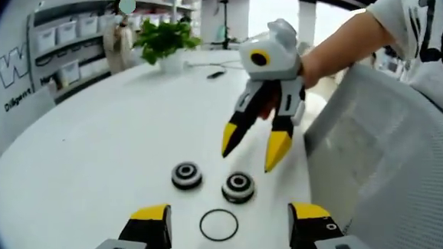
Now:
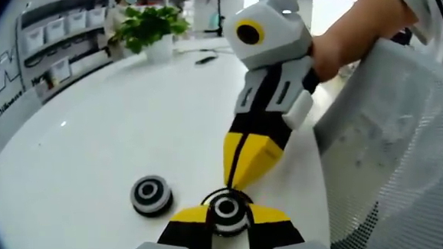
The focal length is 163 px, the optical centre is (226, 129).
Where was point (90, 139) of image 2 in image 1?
[122, 137]
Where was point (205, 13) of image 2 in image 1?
[212, 25]
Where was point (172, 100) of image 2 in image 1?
[191, 109]
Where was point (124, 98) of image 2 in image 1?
[147, 105]
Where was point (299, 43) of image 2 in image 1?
[288, 75]
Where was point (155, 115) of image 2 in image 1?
[180, 120]
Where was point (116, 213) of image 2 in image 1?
[156, 189]
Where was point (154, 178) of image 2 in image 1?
[190, 163]
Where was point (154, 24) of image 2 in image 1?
[169, 39]
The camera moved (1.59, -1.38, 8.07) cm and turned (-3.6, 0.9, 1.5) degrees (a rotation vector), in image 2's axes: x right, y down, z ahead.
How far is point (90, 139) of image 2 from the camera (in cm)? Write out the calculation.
In image 1: (122, 137)
Lens distortion: too large to triangulate
Depth by eye ≈ 22.2 cm
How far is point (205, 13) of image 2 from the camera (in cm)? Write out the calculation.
In image 1: (212, 25)
Lens distortion: too large to triangulate
Depth by eye ≈ 370.7 cm
